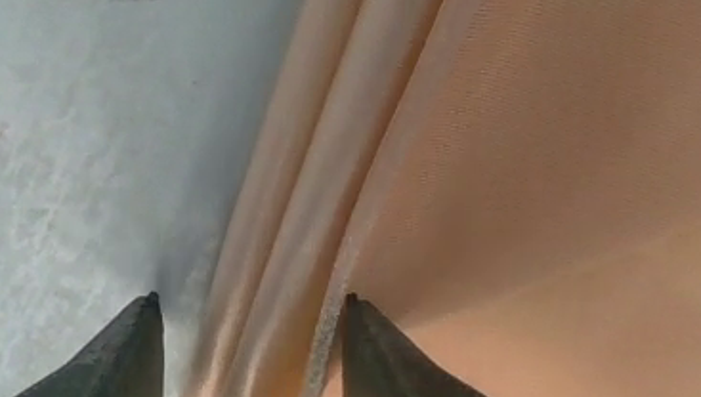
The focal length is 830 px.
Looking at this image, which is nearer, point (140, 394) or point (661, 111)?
point (140, 394)

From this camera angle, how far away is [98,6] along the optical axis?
0.125 m

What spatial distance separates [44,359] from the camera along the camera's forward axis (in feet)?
0.508

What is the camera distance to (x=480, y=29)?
5.07 inches

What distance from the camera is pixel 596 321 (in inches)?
6.24

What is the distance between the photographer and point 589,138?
139 millimetres

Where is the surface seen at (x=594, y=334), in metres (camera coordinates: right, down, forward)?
(0.045, 0.026, 0.160)

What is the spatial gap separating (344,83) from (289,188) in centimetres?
2.1

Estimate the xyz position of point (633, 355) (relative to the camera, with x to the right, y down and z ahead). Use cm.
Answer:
(5.3, 3.0, 16.3)

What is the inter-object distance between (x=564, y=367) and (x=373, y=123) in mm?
66

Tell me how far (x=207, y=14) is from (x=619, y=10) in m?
0.063

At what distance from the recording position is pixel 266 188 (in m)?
0.138

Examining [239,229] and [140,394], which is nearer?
[140,394]

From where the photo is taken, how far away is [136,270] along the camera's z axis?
14.8 centimetres

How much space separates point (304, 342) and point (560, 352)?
5.0 cm

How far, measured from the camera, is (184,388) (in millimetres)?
160

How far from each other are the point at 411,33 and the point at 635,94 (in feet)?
0.127

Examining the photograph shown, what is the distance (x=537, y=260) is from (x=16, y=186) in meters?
0.092

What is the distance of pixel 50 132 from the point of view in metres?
0.134

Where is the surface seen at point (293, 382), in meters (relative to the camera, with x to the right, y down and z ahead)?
(-0.011, 0.035, 0.153)

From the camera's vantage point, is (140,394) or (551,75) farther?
(551,75)
